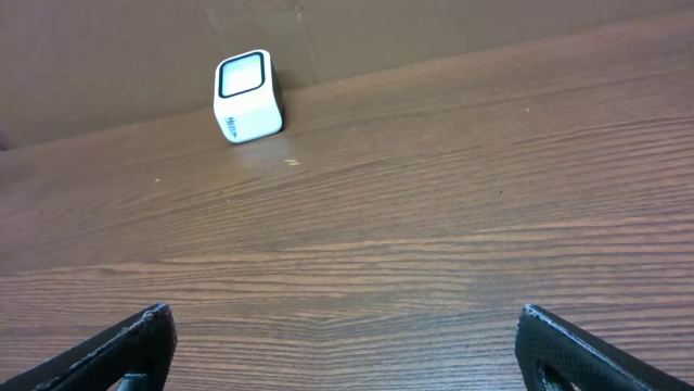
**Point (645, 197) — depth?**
About 27.4 cm

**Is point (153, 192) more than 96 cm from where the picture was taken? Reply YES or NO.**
NO

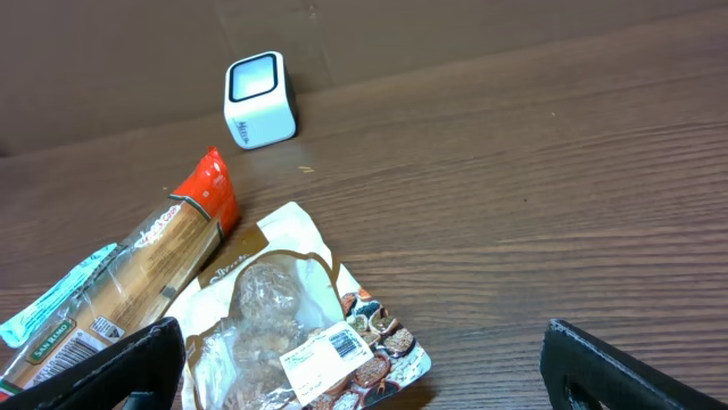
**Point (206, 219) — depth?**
About 35.4 cm

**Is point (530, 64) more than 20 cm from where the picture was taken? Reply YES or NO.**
YES

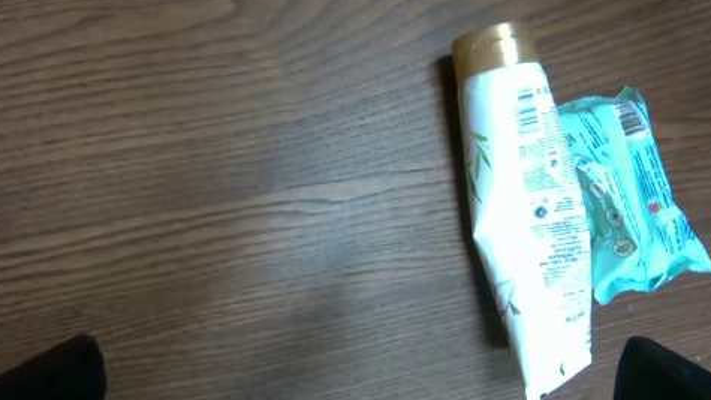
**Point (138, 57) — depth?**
About 28.3 cm

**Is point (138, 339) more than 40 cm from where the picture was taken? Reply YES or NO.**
NO

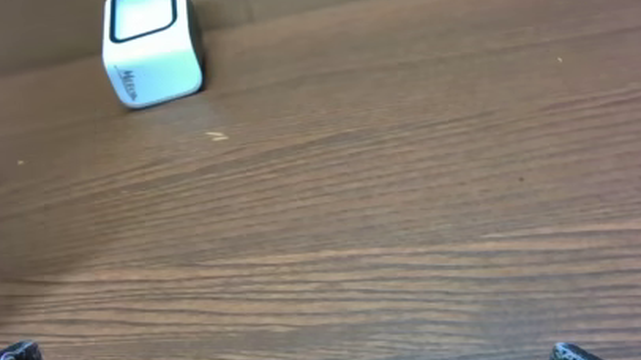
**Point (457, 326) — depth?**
About 26.1 cm

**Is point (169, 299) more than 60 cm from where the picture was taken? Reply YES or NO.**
NO

